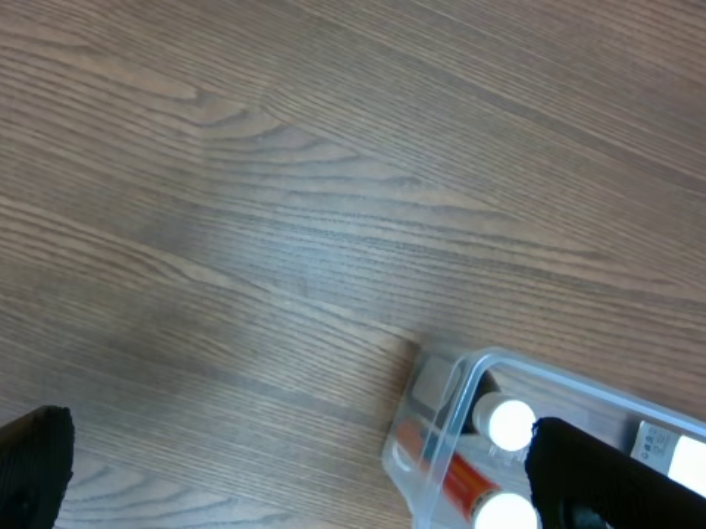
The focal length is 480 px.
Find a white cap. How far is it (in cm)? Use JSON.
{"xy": [505, 418], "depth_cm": 27.4}
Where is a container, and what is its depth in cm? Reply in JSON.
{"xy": [441, 440], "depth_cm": 29.5}
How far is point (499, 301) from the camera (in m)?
0.398
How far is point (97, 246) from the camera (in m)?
0.342
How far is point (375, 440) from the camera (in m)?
0.380
